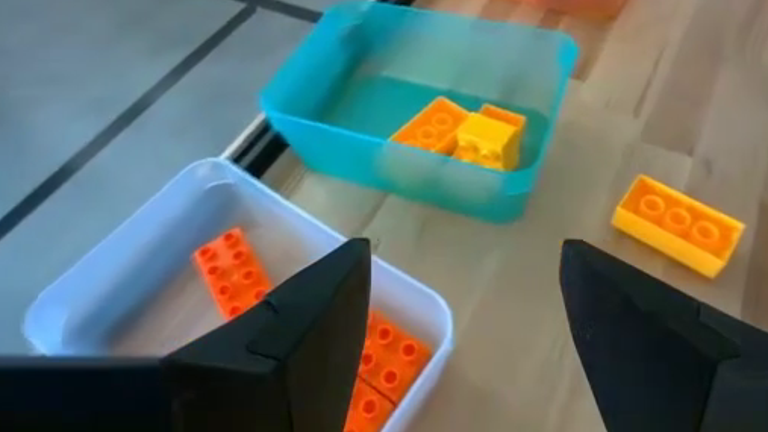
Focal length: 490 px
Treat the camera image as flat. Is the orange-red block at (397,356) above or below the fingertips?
Below.
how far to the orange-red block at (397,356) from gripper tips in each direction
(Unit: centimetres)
Left by 2.7 cm, then down by 11.8 cm, then forward by 11.1 cm.
